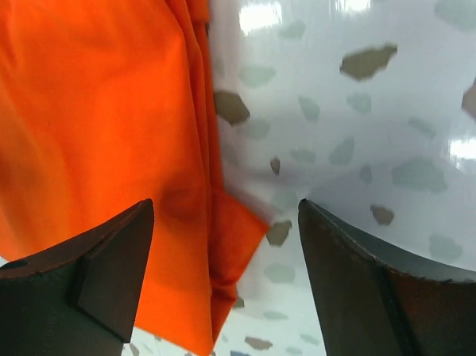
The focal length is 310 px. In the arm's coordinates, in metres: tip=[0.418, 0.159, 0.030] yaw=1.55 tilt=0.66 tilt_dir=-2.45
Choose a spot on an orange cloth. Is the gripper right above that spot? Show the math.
Orange cloth: at (91, 121)
Where the gripper would land: (242, 192)
Error right in the picture ≈ -0.071 m
Error up in the picture ≈ 0.037 m
Picture right, in the arm's axes = (cos(yaw), sin(yaw)) = (cos(1.55), sin(1.55)) = (0.021, 1.000)
Picture up, in the arm's axes = (-sin(yaw), cos(yaw)) = (-1.000, 0.021)
Move = error right · picture right + error up · picture up = -0.071 · (0.021, 1.000) + 0.037 · (-1.000, 0.021) = (-0.038, -0.070) m
New position = tip + move = (0.418, 0.159) + (-0.038, -0.070) = (0.380, 0.089) m
Length of the move = √((-0.038)² + (-0.070)²) = 0.080 m
Lined up (within 0.02 m)? 0.080 ≥ 0.02, so no
